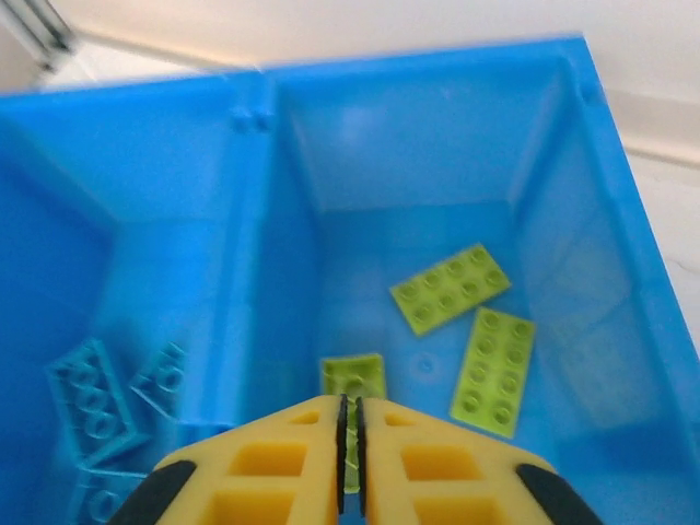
the point at (x=202, y=91) depth estimate ... 21.1 centimetres
the point at (x=49, y=383) camera depth ... 24.4 centimetres
depth at the point at (x=412, y=125) ... 22.6 centimetres
depth of the point at (x=681, y=385) ... 13.0 centimetres
straight-line distance the point at (x=574, y=444) to the point at (x=223, y=376) ... 16.1 centimetres
larger camera distance the point at (x=223, y=376) or the point at (x=428, y=123) ... the point at (x=428, y=123)
viewer distance to the point at (x=574, y=444) ... 19.6 centimetres
measured distance the point at (x=49, y=383) to the point at (x=681, y=385) ... 29.8 centimetres
